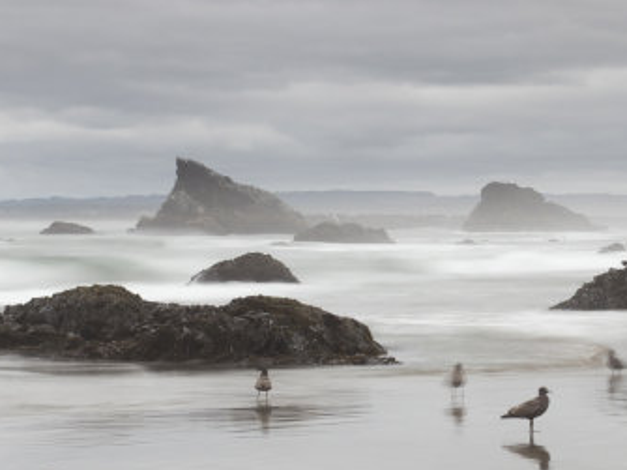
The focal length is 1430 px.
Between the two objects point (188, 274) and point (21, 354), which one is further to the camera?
point (188, 274)

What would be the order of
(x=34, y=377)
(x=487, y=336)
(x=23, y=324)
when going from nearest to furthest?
(x=34, y=377) → (x=23, y=324) → (x=487, y=336)

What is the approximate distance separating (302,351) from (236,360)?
1287mm

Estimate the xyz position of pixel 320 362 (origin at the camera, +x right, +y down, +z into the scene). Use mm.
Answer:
(144, 2451, 27503)

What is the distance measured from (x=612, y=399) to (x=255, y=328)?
845cm

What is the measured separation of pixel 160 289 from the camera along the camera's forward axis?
58468 millimetres

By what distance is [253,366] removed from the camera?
1072 inches

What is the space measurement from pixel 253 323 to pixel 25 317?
19.0ft

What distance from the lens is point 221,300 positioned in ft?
163

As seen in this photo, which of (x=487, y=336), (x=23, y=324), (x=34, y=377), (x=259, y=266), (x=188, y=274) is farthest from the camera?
(x=188, y=274)

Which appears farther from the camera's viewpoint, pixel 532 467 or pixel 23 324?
pixel 23 324

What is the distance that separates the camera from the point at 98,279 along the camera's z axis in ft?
225

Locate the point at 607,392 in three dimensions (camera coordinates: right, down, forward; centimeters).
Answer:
(473, 253, 2307)

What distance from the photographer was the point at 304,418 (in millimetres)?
19769

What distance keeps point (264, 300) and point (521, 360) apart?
216 inches

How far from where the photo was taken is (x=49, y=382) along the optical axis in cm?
2473

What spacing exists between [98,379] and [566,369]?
884 cm

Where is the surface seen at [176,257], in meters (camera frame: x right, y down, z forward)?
(-7.55, 1.24, 78.99)

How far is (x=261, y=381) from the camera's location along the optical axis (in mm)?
21441

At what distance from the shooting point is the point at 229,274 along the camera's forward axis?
177 ft

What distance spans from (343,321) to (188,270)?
138 feet

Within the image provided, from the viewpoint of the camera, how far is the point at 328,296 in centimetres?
5697

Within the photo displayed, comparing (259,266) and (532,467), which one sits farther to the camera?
(259,266)
